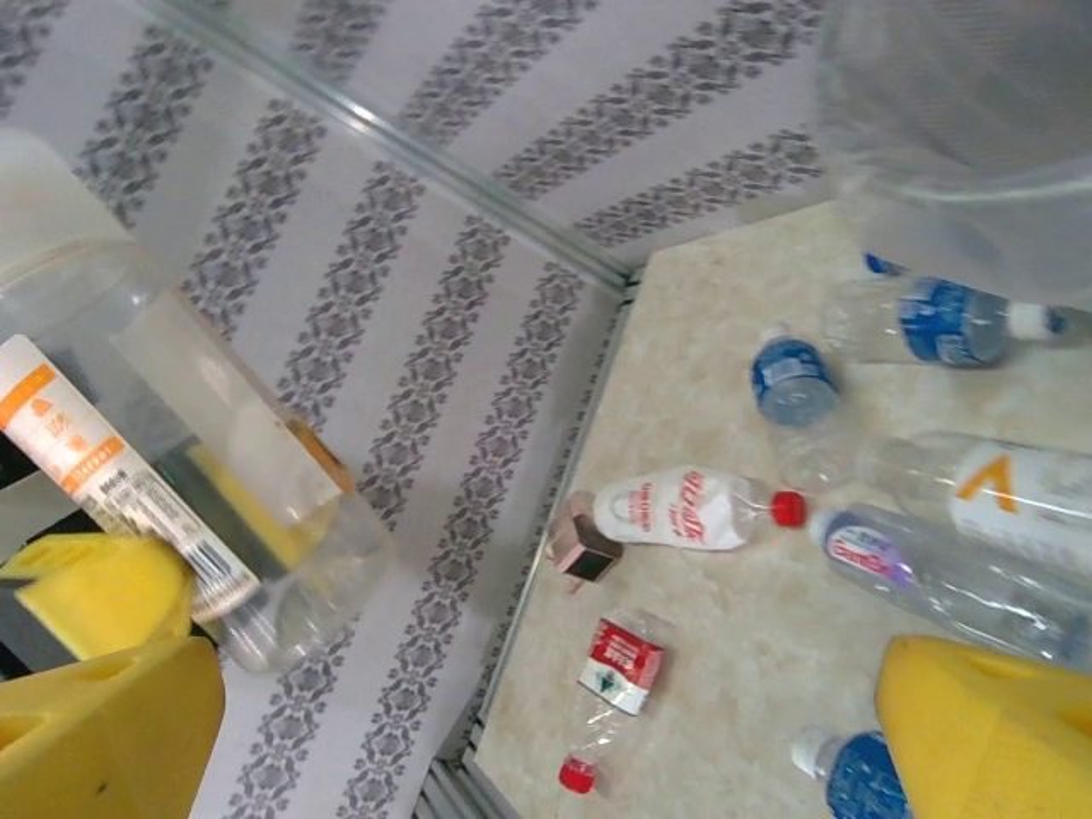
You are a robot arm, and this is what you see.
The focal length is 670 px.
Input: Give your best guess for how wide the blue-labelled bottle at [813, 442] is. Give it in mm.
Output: 63
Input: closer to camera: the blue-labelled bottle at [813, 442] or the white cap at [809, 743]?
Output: white cap
